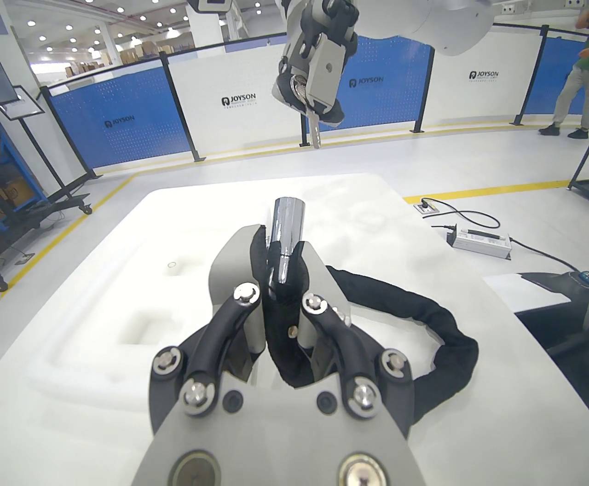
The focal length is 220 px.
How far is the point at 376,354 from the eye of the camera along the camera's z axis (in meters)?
0.08

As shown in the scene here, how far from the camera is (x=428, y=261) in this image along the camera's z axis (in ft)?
1.00

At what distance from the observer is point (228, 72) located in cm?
241.2

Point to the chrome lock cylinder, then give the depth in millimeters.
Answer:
[287, 217], 129 millimeters

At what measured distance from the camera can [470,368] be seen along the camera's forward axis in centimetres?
17.8

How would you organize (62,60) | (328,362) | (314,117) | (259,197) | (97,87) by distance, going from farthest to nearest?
(62,60) > (97,87) > (259,197) > (314,117) > (328,362)

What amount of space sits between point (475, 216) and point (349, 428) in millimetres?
1801

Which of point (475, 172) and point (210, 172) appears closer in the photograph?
point (475, 172)

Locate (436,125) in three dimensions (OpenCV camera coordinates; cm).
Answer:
(209.4, -164.5, 286.5)

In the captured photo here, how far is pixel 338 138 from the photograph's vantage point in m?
2.95

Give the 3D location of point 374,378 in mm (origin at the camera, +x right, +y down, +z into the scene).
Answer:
(28, 40, 65)

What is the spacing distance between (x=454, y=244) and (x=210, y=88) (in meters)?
2.88

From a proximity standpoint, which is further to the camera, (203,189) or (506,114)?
(506,114)

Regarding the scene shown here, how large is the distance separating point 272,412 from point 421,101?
364.1cm

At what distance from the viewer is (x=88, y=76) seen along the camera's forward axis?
92.18 inches

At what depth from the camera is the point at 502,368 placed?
18.5cm

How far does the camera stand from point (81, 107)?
2.49m

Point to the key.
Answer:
(313, 131)

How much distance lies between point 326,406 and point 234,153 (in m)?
3.32
